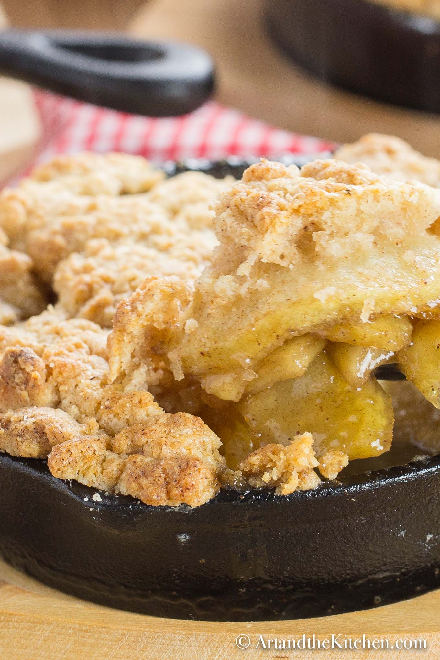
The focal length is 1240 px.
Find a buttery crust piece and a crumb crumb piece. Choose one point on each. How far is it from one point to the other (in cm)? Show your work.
Buttery crust piece: pixel (148, 460), depth: about 35.7 cm
Crumb crumb piece: pixel (283, 466), depth: about 35.3 cm
Difference across the image: about 3.8 cm
Depth difference = 35.7 - 35.3 = 0.4 cm
Total distance = sqrt(difference across the image^2 + depth difference^2) = sqrt(3.8^2 + 0.4^2) = 3.8 cm
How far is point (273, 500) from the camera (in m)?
0.353
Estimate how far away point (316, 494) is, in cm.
35.4
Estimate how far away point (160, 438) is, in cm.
36.0
